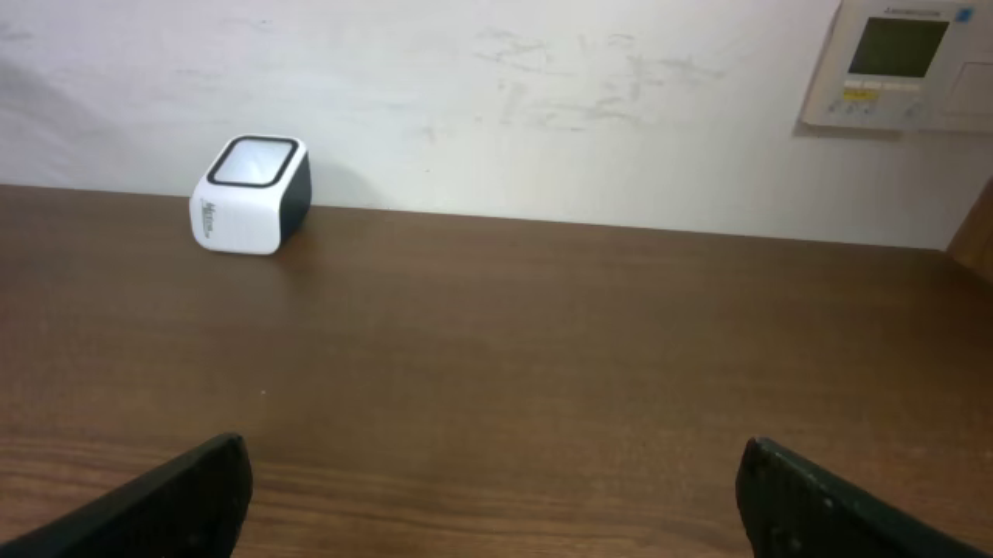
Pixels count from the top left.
For this image, determine the depth of the control panel. Roughly is fine. Don't use digits.
fifty-three centimetres
Is the scanner more than 7 centimetres in width? Reply YES or NO.
YES
The scanner is how far from the camera? Roughly is fine. Don't use digits.
forty-nine centimetres
